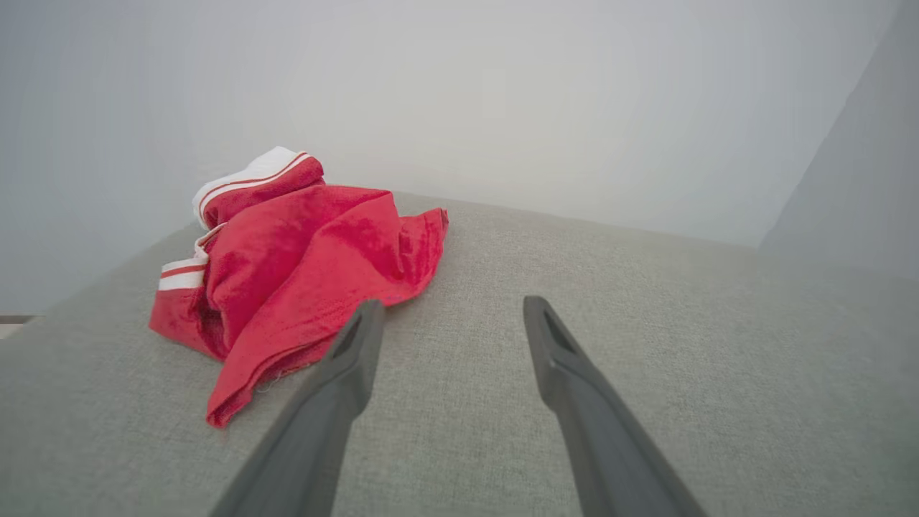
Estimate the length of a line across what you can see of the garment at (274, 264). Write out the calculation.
Real size ≈ 19.1 cm
Opposite edges: (167, 338), (383, 191)
Apparent size = √((383 − 167)² + (338 − 191)²) = 261 px
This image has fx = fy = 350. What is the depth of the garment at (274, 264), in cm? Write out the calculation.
Depth = focal length × real size / apparent size = 350 × 19.1 / 261 = 25.6 cm
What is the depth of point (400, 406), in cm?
22.2
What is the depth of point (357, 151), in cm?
67.1
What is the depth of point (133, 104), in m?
0.643
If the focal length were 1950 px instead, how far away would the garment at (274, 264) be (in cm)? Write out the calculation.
Depth = focal length × real size / apparent size = 1950 × 19.1 / 261 = 142.7 cm
